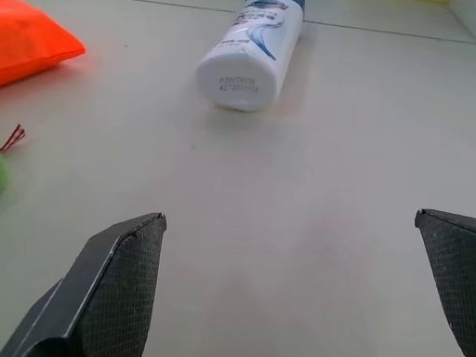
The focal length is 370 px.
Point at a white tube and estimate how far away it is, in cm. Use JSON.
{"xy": [249, 46], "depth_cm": 19.8}
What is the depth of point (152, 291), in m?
0.085
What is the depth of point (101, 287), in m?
0.064
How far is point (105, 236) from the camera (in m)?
0.076
